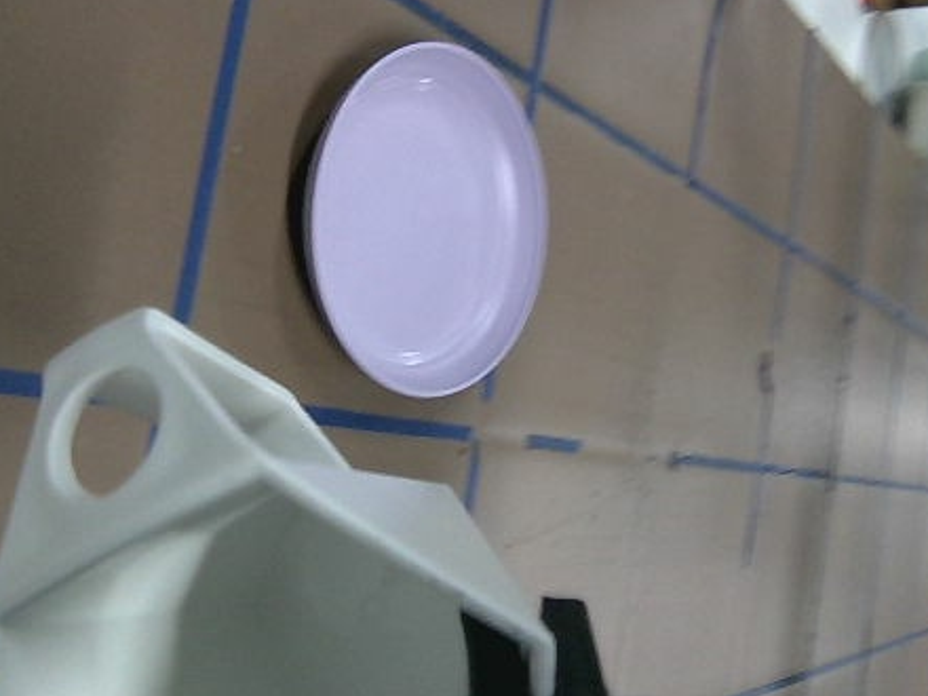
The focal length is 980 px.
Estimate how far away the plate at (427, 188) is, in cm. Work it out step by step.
Real span ≈ 19.5 cm
Opposite edges: (427, 43), (427, 395)
Span in the image = 395 − 43 = 352 px
Distance from the camera = focal length × real span ÷ span in the image = 980 × 19.5 ÷ 352 = 54.3 cm
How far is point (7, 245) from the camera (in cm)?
38.0
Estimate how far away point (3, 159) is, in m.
0.376
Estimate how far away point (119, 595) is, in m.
0.185
